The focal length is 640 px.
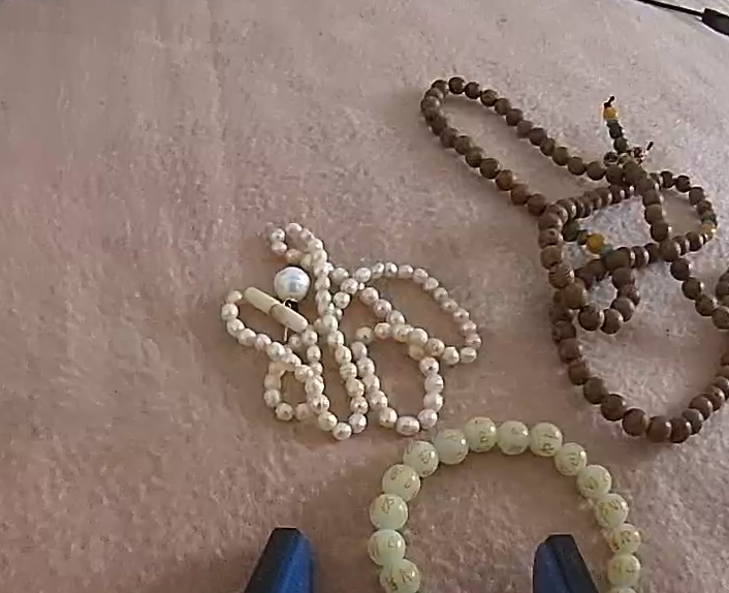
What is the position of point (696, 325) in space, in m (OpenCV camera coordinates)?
(0.100, 0.007, 0.175)

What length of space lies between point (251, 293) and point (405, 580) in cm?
7.7

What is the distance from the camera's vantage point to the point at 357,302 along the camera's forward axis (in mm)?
162

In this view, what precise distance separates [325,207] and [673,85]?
0.21 m

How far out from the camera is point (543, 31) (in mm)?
285

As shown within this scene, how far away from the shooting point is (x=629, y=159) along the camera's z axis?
0.20m

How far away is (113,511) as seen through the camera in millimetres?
119

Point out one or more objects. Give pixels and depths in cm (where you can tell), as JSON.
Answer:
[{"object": "pale green beaded bracelet", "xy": [503, 553]}, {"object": "pink fleece blanket", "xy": [2, 251], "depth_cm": 15.7}]

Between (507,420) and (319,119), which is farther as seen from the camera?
(319,119)

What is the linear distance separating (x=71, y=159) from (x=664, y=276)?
19.0 cm

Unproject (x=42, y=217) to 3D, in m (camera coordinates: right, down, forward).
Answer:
(-0.092, -0.025, 0.166)

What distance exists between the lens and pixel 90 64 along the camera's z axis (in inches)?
8.59

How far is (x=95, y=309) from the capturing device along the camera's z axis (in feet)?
0.49

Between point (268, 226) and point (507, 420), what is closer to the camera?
point (507, 420)

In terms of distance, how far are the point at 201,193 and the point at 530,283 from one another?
0.317 ft

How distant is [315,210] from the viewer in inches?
7.09

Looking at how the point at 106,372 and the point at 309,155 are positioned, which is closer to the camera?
the point at 106,372

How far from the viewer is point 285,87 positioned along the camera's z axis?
0.22 m
